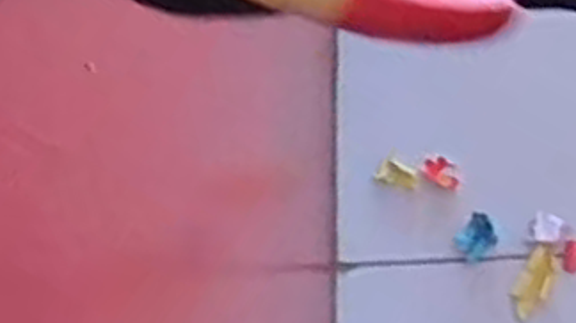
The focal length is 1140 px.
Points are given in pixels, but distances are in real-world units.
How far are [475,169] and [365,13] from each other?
130.3 centimetres

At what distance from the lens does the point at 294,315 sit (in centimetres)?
142.9

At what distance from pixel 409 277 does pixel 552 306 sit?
0.591 feet

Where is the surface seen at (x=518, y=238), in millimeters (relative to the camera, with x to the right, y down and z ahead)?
(290, 98, 1420)

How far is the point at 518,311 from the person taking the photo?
1391mm

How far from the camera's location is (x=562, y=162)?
1.455 m

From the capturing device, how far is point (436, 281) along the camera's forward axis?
55.88 inches

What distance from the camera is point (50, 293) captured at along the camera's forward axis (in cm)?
133.3

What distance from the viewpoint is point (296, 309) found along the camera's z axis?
1427 millimetres

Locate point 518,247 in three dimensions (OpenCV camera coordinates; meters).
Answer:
(0.289, 0.109, 1.413)

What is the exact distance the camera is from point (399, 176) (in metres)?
1.476

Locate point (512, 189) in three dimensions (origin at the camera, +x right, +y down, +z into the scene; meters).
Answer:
(0.291, 0.036, 1.456)

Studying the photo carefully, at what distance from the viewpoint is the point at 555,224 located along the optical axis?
4.668ft

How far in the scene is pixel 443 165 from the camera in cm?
147.7

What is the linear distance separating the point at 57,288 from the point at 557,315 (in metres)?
0.592
